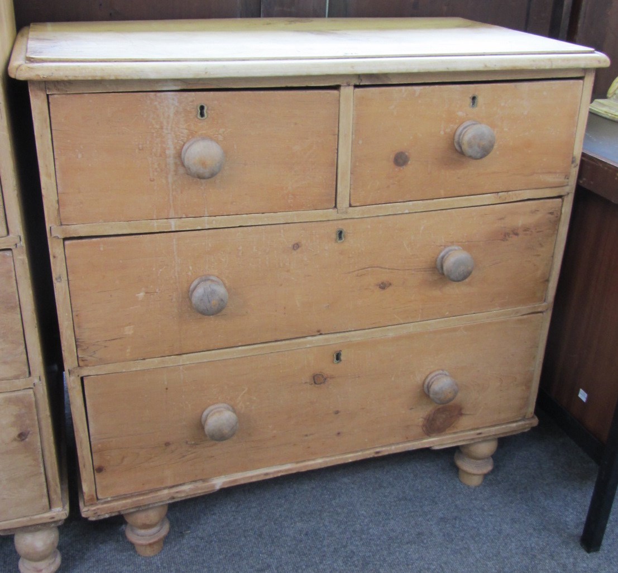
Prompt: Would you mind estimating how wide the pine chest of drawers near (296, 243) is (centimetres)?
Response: Roughly 90 cm.

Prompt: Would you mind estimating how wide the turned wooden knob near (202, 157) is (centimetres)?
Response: Roughly 6 cm.

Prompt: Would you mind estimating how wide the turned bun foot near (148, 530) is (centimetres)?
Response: Roughly 9 cm.

